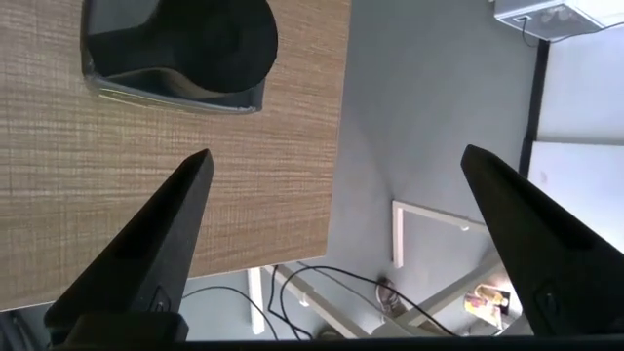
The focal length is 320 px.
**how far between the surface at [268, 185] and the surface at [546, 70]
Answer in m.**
approximately 2.560 meters

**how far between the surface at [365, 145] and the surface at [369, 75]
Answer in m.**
approximately 0.290 meters

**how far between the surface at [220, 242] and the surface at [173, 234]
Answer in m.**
approximately 0.157 meters

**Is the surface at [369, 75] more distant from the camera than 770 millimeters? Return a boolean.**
true

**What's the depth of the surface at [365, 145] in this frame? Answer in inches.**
approximately 53.3 inches

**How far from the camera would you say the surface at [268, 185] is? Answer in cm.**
approximately 24.8 centimeters

